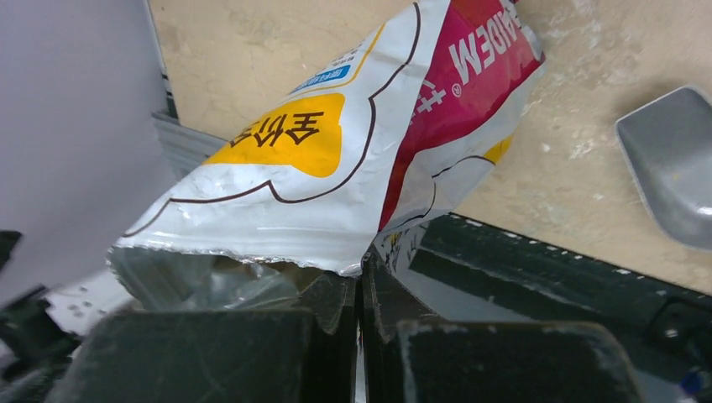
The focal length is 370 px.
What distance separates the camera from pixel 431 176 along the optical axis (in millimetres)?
163

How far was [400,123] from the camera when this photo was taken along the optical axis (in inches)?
5.39

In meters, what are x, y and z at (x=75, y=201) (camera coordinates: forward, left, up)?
(0.593, 0.473, 0.008)

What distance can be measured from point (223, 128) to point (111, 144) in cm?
20.5

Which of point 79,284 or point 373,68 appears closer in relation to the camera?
point 373,68

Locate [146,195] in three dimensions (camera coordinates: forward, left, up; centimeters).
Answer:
(70.1, 41.9, 2.2)

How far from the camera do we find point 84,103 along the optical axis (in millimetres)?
561

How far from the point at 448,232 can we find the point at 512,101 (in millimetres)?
266

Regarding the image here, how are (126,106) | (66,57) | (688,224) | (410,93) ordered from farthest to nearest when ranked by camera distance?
(126,106) → (66,57) → (688,224) → (410,93)

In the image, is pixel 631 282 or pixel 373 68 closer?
pixel 373 68

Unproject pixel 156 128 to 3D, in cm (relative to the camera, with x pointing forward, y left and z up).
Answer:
(68.1, 38.8, 14.6)

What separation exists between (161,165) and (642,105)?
750 millimetres

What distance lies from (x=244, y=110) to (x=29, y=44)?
0.287 metres

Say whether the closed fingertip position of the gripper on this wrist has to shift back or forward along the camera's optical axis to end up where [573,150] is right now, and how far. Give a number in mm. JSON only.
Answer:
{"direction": "forward", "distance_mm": 200}

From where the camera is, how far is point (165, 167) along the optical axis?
2.357 feet

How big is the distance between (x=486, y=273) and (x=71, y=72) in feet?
2.158

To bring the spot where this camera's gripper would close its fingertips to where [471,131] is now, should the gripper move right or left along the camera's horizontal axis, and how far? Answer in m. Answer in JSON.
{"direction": "right", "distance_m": 0.056}

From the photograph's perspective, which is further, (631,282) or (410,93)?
(631,282)

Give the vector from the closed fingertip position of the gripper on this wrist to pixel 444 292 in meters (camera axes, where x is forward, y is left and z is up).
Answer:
(0.363, -0.117, -0.094)

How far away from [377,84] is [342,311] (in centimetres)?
10.0

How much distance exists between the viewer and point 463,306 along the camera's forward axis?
50.5cm

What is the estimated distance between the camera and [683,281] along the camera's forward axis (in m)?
0.354

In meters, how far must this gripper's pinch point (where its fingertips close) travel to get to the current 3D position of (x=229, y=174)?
0.063

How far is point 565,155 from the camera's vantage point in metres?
0.354

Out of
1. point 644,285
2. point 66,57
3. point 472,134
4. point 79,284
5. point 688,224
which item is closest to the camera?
point 472,134

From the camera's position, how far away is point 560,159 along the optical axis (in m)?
0.358

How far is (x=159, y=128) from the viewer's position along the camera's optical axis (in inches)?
26.75
